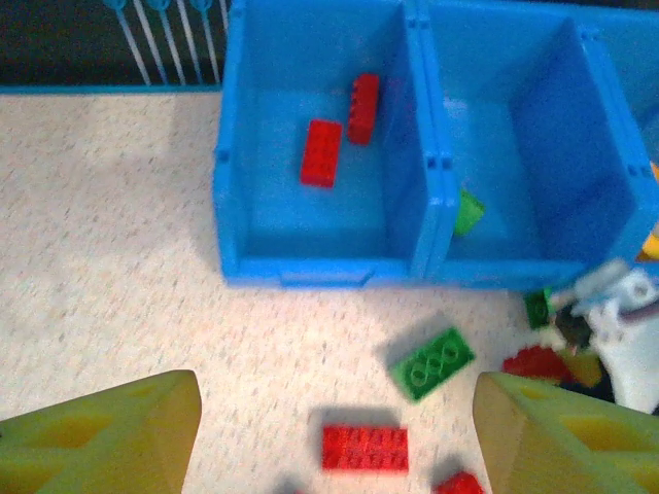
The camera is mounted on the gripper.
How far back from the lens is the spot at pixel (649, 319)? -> 8.0 inches.
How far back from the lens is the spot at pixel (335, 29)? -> 14.1 inches.
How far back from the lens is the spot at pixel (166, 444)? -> 3.0 inches.
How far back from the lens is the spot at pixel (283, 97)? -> 16.6 inches.
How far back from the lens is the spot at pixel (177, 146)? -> 15.5 inches.
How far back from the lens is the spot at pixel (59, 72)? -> 16.0 inches.
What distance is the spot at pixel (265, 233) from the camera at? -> 14.4 inches.
